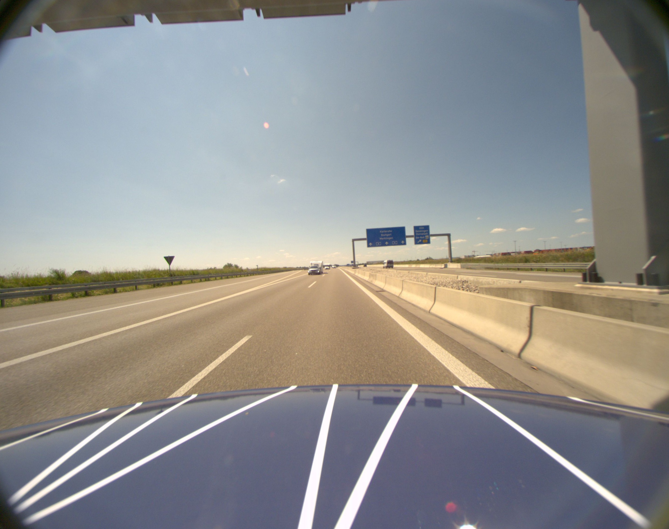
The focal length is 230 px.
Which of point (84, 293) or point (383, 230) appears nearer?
point (84, 293)

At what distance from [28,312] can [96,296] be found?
6300 mm

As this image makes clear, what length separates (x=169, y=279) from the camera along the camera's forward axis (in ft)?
87.0

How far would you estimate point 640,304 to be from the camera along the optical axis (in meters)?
2.95

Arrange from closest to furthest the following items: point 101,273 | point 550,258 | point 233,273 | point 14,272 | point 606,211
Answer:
point 606,211 < point 14,272 < point 101,273 < point 550,258 < point 233,273

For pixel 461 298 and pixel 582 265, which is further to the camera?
pixel 582 265

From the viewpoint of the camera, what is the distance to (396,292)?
11394 millimetres

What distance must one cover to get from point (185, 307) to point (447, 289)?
10996 mm

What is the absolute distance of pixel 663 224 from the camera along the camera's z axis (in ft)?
9.58

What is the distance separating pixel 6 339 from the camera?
6244 mm

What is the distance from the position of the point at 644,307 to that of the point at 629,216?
1182mm

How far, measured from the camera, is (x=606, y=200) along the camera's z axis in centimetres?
335

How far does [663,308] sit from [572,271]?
27128 mm

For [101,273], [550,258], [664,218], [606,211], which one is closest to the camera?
[664,218]

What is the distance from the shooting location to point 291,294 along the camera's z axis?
14.0m

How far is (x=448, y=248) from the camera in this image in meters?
53.7

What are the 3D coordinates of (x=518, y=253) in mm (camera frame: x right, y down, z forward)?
(27688, -2006, 35557)

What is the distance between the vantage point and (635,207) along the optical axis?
303 centimetres

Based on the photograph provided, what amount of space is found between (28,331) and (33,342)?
6.59 feet

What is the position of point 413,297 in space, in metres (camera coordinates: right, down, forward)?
(2.94, 1.16, 8.91)

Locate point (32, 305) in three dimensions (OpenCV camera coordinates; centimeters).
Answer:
(-1665, 208, 1290)

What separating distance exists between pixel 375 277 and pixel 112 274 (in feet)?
75.8

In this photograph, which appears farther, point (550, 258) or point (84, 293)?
point (550, 258)
